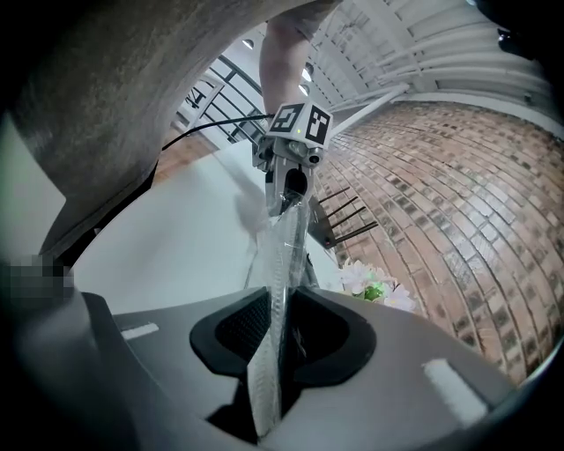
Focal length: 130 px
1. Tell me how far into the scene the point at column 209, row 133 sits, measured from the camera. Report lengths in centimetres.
about 152.7cm
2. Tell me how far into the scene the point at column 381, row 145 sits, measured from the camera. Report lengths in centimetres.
about 82.2cm
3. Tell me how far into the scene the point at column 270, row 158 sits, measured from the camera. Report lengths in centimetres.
about 20.6cm
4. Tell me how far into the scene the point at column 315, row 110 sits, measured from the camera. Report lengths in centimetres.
about 15.9cm
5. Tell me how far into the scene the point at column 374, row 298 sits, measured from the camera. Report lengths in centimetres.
about 20.8cm
